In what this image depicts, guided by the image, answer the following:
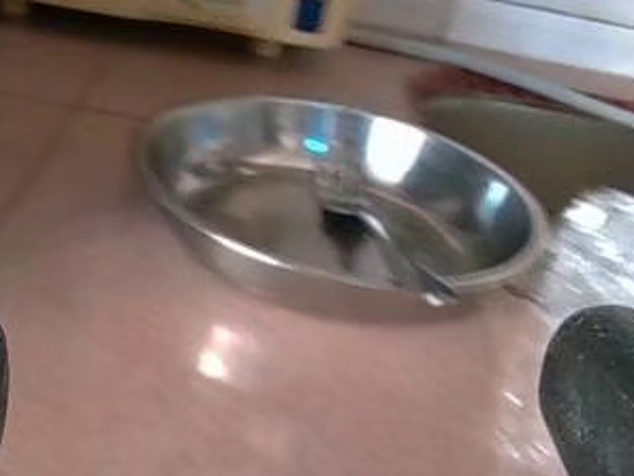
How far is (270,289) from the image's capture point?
29.9cm

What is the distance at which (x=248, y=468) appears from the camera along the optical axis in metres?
0.236

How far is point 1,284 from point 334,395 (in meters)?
0.117

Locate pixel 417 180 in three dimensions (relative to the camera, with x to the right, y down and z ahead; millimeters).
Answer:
(44, -25, 393)

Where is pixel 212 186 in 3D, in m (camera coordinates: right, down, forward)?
(-0.045, -0.022, 0.366)

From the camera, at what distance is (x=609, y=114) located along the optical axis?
62.4cm

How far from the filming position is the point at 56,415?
23.5cm

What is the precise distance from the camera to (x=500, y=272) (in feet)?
0.995

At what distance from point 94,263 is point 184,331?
1.89 inches

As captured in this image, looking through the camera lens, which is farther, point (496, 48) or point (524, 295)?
point (496, 48)

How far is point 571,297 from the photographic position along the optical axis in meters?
0.275

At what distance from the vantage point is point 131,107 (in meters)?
0.435

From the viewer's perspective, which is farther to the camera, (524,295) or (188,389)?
(524,295)

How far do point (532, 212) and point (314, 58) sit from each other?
0.259 meters

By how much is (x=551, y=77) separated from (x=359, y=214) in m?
0.334

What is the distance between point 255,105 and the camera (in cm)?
38.9

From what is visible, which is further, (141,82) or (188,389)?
(141,82)

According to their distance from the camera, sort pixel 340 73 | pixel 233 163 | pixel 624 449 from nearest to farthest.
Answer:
pixel 624 449
pixel 233 163
pixel 340 73

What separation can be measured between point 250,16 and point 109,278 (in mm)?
249

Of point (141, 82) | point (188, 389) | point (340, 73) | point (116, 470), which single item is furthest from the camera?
point (340, 73)

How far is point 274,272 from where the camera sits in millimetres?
289

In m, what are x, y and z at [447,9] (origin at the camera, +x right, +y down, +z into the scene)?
(0.096, -0.171, 0.676)

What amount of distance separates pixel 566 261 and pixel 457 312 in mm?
53
